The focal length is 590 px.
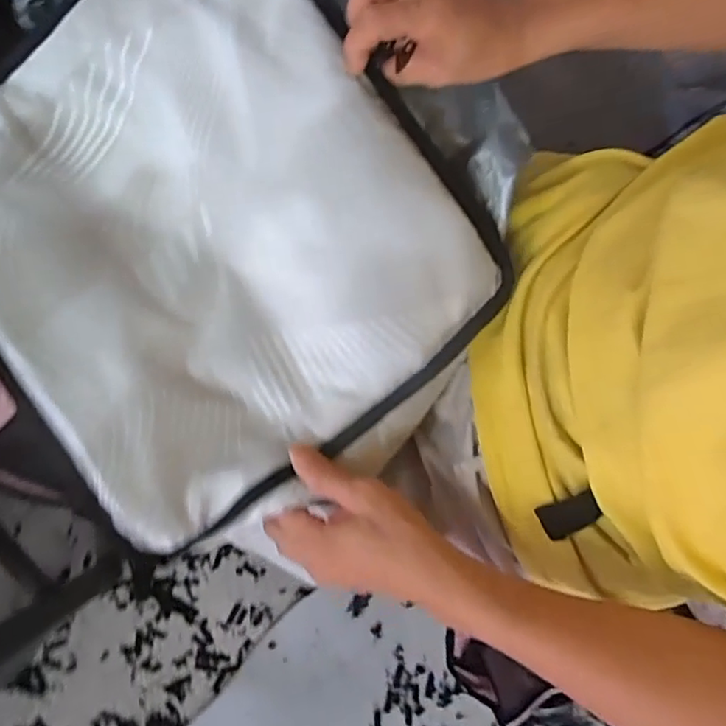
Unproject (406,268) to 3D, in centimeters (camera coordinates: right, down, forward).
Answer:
(3.1, -7.2, 43.5)

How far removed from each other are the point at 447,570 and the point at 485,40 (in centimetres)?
35.7

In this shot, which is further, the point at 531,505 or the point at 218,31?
the point at 531,505

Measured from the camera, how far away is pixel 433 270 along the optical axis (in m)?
0.437

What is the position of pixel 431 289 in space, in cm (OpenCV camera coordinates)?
(5.0, -5.7, 44.0)

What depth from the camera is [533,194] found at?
1.632ft

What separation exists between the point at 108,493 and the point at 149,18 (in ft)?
1.140

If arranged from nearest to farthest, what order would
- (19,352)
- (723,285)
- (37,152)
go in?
(723,285), (19,352), (37,152)

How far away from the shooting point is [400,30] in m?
0.365

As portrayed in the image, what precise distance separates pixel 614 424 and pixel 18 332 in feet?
1.319

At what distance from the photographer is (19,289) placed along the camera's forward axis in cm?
39.3

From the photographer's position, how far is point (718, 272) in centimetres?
32.2

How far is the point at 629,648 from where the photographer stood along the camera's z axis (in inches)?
15.35

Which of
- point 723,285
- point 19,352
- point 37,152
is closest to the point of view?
point 723,285

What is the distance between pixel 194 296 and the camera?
17.54 inches

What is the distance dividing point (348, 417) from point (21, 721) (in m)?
1.039

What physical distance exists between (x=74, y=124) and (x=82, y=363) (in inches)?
7.80

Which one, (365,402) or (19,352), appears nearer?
(19,352)

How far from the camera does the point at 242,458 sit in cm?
43.8

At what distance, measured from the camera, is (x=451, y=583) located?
0.406m

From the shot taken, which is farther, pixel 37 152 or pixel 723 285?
pixel 37 152

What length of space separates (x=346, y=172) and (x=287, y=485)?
0.232 m

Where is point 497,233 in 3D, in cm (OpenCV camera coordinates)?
(10.7, -10.6, 46.9)
